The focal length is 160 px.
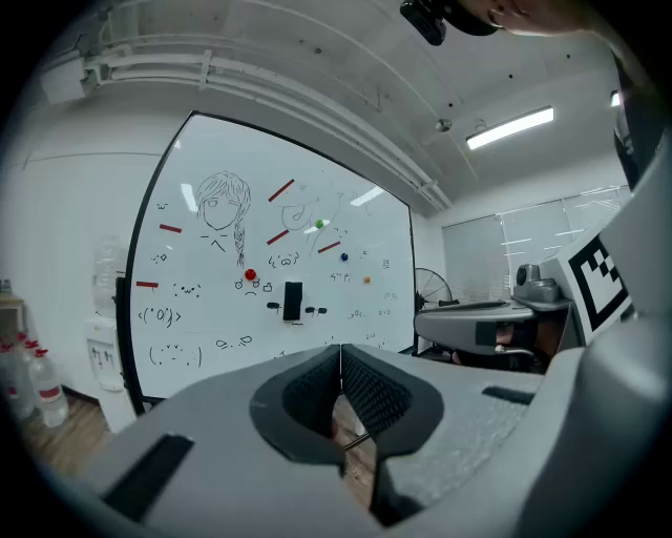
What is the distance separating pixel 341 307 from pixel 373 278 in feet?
0.660

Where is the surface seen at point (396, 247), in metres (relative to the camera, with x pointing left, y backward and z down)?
(-0.314, -0.804, -0.108)

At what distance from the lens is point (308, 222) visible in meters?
0.524

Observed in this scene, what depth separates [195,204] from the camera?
0.327m

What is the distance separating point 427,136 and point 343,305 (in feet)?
8.809

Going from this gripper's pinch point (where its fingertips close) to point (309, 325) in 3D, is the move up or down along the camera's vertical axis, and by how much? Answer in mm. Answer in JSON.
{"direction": "down", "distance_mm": 131}

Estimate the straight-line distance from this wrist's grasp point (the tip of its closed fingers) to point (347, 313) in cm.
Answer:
48.1

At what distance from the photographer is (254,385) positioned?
0.056 metres

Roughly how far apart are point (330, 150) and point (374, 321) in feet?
6.752

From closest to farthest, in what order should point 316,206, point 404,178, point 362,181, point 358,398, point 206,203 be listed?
point 358,398, point 206,203, point 316,206, point 362,181, point 404,178

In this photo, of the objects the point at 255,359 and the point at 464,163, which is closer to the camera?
the point at 255,359

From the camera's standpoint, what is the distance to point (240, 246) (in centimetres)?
39.5

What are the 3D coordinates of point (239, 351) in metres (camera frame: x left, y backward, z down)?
(0.262, -0.360, 0.226)

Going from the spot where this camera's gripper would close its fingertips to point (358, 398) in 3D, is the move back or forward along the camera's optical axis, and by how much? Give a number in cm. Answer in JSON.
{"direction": "back", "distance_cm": 2.8}

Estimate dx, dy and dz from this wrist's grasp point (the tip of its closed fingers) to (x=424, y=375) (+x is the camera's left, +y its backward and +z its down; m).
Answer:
(-0.034, 0.048, -0.002)

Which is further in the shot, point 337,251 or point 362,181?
point 362,181

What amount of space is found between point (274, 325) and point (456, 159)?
335.1 centimetres

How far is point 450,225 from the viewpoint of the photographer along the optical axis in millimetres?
2499

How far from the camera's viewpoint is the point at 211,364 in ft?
1.021

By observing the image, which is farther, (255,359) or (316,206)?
(316,206)

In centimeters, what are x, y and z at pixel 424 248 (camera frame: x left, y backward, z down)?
(-159.9, -266.4, -35.2)

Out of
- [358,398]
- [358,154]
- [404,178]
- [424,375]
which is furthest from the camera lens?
[404,178]

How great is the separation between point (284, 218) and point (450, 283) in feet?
9.890

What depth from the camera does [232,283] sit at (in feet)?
1.226

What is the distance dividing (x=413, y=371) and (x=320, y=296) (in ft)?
1.529

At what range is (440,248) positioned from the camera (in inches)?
103.21

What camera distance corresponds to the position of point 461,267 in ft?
7.728
